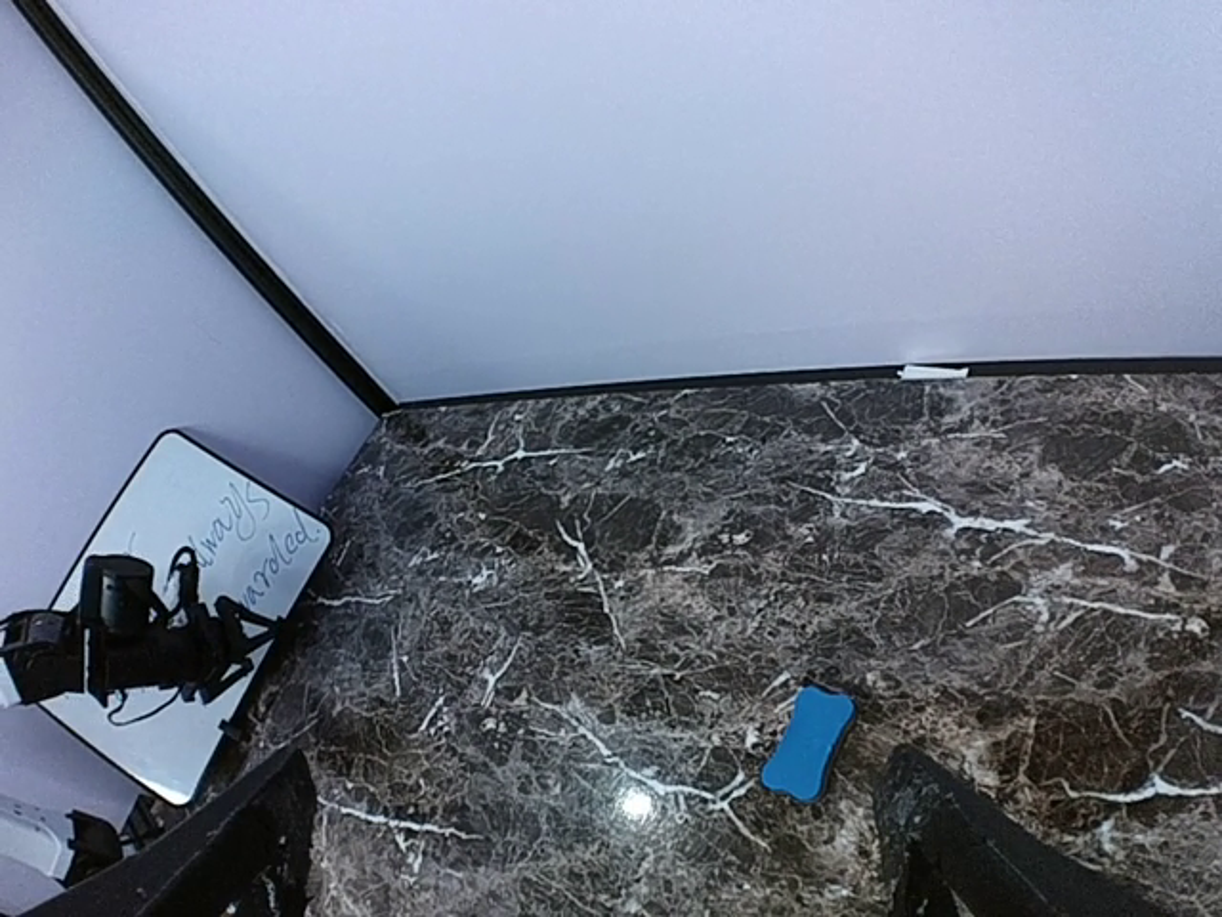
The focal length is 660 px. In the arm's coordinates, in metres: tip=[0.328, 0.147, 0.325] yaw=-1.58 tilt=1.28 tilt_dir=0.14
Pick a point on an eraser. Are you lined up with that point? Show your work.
Eraser: pixel (812, 742)
Where the gripper would land if lowered straight down: (857, 910)
Error right in the image ≈ -0.008 m
Error up in the image ≈ 0.106 m
Image right, in the arm's axes = (cos(yaw), sin(yaw)) = (cos(-1.58), sin(-1.58)) = (-0.009, -1.000)
Image up, in the arm's axes = (-sin(yaw), cos(yaw)) = (1.000, -0.009)
Move = error right × image right + error up × image up = -0.008 × (-0.009, -1.000) + 0.106 × (1.000, -0.009) = (0.106, 0.007) m
New position = tip + move = (0.328, 0.147) + (0.106, 0.007) = (0.434, 0.154) m
Length of the move = √(0.106² + 0.007²) = 0.106 m
Lined up (within 0.02 m)? 0.106 ≥ 0.02, so no
